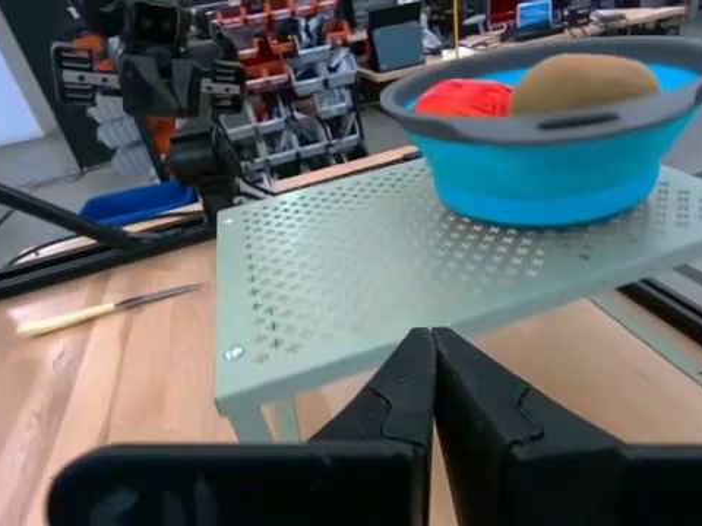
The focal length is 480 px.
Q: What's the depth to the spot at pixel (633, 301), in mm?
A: 433mm.
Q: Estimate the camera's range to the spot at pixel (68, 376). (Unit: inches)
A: 20.5in.
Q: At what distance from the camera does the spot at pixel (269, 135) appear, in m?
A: 2.595m.
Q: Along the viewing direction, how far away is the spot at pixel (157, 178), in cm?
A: 307.2cm.
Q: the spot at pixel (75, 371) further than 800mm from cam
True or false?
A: False.
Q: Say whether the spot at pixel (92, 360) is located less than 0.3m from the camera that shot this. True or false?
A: False.
